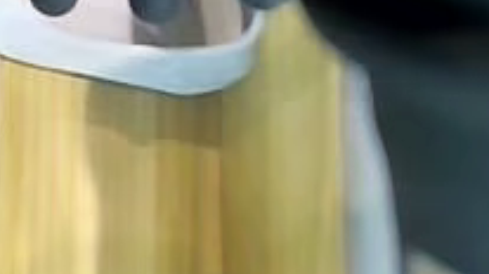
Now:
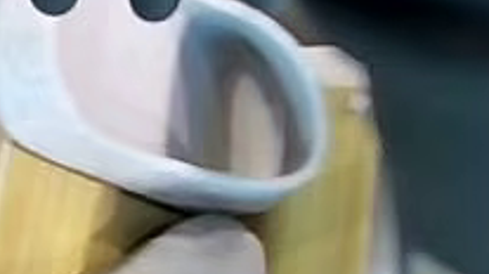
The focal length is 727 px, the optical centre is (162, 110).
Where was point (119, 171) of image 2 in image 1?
[94, 63]
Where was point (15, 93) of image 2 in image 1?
out of view
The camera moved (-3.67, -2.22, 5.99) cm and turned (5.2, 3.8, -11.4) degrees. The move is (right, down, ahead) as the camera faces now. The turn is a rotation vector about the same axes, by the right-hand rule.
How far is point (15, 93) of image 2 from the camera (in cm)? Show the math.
Match in image 1: out of view, so can't triangulate
Depth by eye ≈ 23.1 cm
